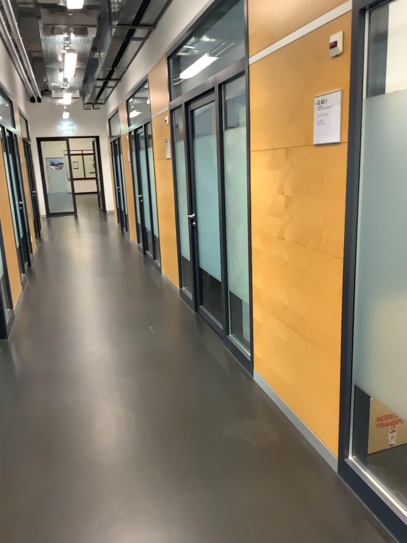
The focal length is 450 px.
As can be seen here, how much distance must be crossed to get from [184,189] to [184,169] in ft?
0.66

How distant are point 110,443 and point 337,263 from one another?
1582 mm

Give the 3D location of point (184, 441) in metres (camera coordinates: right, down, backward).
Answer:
(-0.10, 0.98, -2.51)

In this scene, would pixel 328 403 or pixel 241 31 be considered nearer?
pixel 328 403

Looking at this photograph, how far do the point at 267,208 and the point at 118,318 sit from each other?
235 centimetres

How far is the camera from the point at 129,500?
81.9 inches

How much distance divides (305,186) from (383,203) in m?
0.55

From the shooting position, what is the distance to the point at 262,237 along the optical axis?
280cm

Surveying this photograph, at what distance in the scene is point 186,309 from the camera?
4727 mm

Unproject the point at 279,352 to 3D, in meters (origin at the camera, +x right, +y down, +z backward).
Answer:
(0.47, 0.53, -2.75)

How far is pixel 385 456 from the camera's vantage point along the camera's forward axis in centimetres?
233

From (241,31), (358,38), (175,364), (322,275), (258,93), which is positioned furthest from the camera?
(175,364)

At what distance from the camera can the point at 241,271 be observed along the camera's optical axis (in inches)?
133

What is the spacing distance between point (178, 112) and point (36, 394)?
3162 mm

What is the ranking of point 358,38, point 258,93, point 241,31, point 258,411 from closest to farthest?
point 358,38
point 258,93
point 258,411
point 241,31

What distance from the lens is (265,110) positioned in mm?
2527

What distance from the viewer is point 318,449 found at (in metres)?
2.36

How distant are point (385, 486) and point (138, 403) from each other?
59.6 inches

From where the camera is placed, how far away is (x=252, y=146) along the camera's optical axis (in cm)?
263

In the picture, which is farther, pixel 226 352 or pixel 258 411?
pixel 226 352

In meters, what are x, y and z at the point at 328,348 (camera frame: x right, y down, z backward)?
(0.61, 0.40, -2.16)

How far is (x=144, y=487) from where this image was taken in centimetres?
216

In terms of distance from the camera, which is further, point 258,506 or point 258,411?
point 258,411
